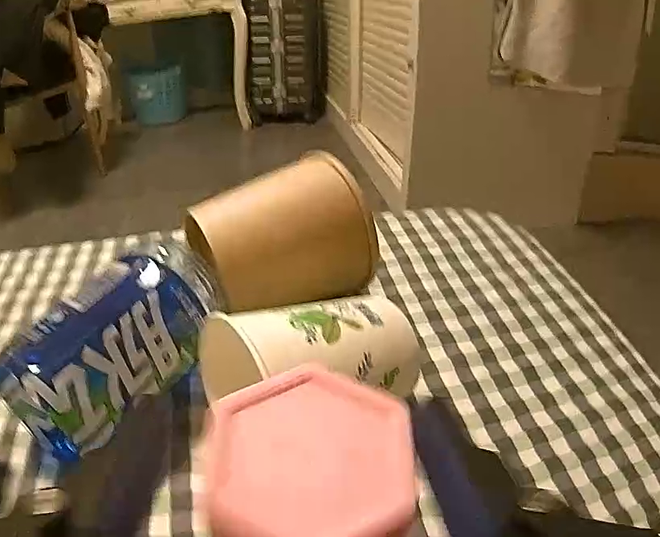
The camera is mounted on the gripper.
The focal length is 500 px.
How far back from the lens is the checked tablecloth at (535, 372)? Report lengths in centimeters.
Looks like 25.6 cm.

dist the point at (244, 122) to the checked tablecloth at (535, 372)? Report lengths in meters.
It's about 2.165 m.

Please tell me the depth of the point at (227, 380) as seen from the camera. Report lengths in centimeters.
I'd estimate 19.2 cm.

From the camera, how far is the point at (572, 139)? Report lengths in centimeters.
130.5 cm or so.

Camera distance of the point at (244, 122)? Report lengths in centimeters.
I'd estimate 222.5 cm.

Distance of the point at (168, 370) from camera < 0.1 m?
No

